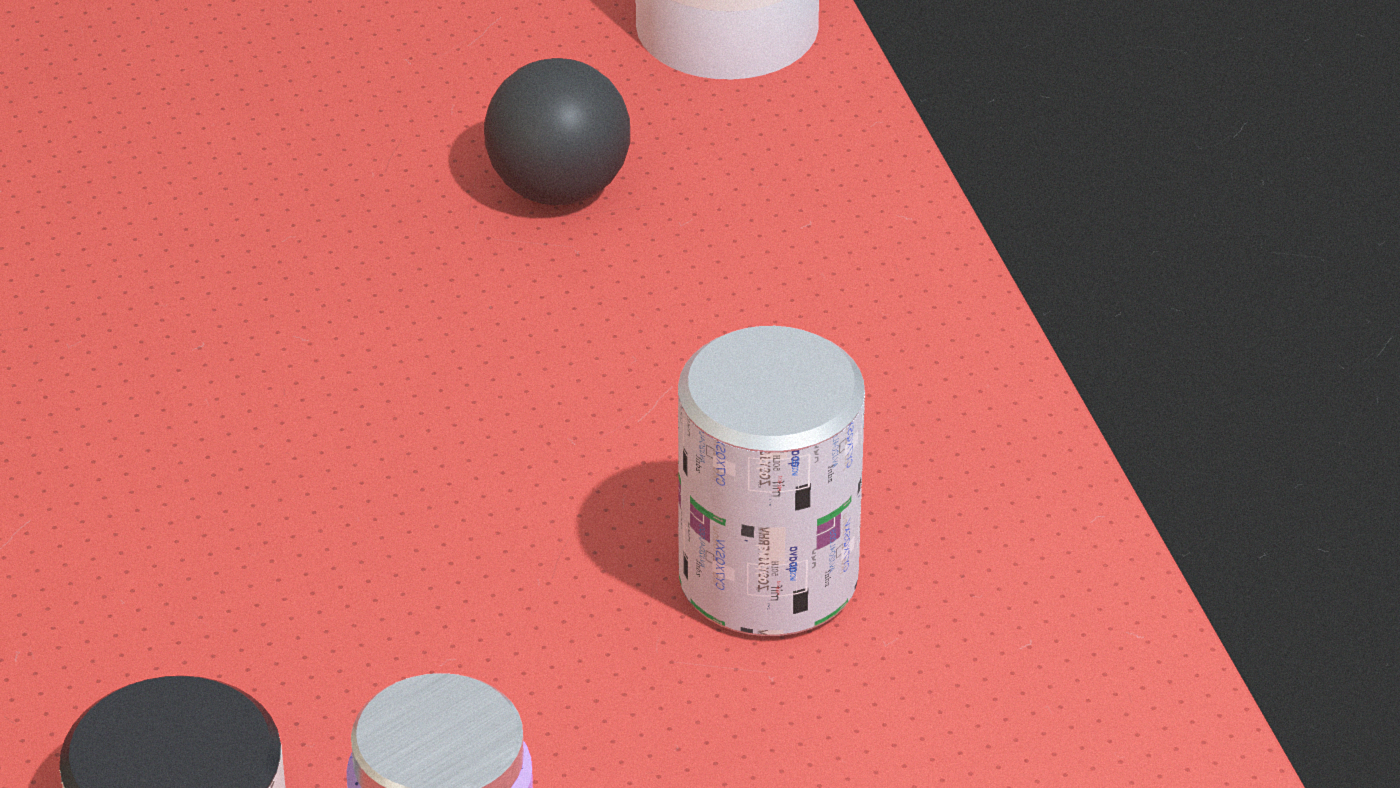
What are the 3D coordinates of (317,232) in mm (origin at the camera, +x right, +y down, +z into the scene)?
(-173, -73, 1890)

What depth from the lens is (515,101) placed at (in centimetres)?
186.5

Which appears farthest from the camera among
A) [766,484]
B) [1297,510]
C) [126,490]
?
[1297,510]

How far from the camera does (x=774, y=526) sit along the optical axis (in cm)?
165.0

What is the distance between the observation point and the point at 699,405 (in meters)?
1.637

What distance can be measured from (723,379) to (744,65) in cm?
35.5

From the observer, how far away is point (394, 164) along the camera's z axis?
192.7cm

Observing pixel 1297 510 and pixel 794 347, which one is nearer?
pixel 794 347

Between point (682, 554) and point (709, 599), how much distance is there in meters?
0.022

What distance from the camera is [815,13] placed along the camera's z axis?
198.7 cm

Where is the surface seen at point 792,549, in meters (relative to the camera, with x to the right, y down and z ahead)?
(0.037, 0.062, 1.660)

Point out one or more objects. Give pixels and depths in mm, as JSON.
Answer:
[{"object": "can", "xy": [770, 479], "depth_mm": 1633}]

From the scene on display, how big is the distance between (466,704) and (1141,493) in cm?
173.8

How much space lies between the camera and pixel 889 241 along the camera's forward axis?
1885 mm

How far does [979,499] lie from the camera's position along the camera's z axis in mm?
1757

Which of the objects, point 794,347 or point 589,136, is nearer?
point 794,347

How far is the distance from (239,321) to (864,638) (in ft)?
1.100

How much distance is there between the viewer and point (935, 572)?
1.724m
